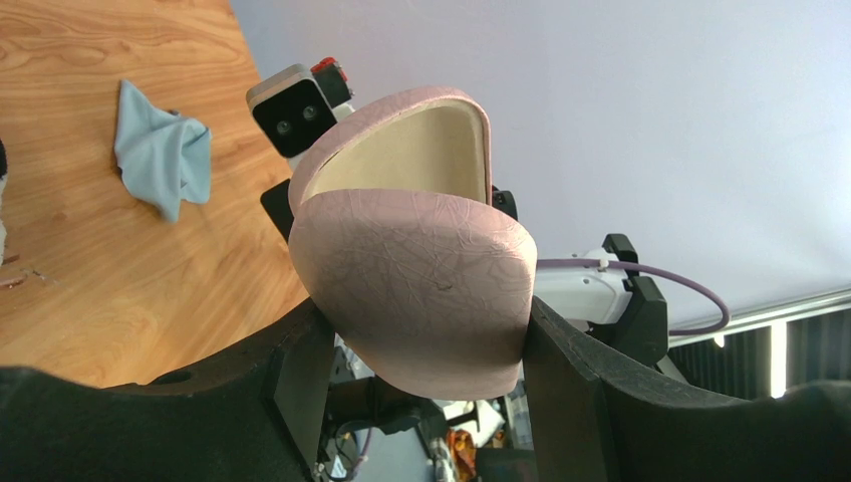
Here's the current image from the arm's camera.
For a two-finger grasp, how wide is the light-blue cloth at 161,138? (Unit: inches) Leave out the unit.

3.6

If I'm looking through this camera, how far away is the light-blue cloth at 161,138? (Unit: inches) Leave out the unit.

14.1

